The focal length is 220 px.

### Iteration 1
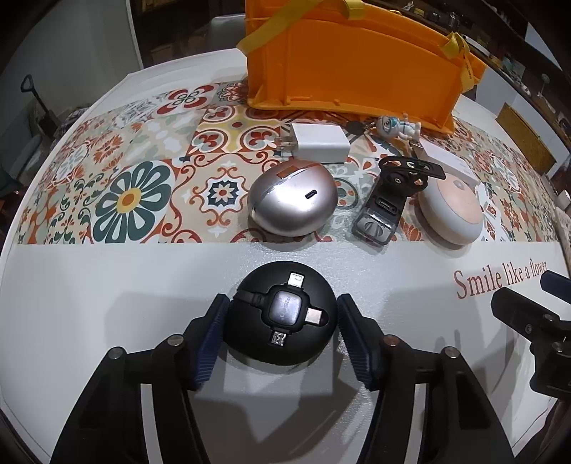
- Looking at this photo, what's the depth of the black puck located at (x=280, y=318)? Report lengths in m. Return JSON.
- {"result_m": 0.097}
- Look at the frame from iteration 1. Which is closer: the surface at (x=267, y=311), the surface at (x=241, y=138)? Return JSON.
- {"result": "surface at (x=267, y=311)"}
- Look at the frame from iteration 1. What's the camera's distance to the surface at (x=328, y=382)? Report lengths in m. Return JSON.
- {"result_m": 0.107}

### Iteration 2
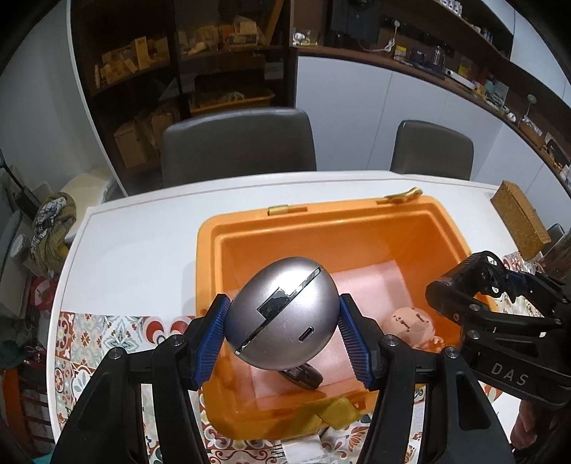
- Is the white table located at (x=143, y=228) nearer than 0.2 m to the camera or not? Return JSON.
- {"result": false}
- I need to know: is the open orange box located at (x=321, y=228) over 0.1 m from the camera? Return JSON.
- {"result": true}
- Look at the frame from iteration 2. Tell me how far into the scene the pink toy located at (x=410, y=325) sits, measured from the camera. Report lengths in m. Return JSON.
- {"result_m": 0.231}

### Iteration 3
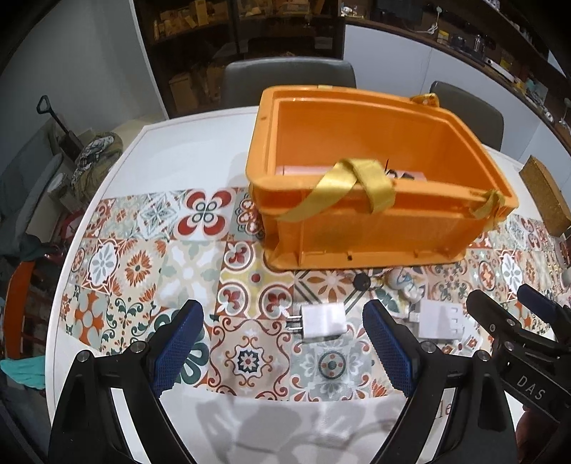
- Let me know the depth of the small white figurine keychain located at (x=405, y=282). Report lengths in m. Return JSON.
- {"result_m": 0.227}
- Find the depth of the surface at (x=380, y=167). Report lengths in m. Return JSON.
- {"result_m": 0.136}
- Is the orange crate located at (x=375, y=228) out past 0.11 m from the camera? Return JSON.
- {"result": true}
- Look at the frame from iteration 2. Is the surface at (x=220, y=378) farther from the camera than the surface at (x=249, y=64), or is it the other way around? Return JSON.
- {"result": "surface at (x=249, y=64)"}
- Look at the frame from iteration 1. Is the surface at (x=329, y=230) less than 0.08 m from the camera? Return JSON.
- {"result": false}
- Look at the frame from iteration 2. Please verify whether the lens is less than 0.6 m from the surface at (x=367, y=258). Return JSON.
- {"result": true}
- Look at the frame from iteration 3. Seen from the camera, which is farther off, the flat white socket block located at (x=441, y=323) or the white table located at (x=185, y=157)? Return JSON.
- {"result": "white table"}
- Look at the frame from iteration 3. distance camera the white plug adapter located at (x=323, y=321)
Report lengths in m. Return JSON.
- {"result_m": 0.213}
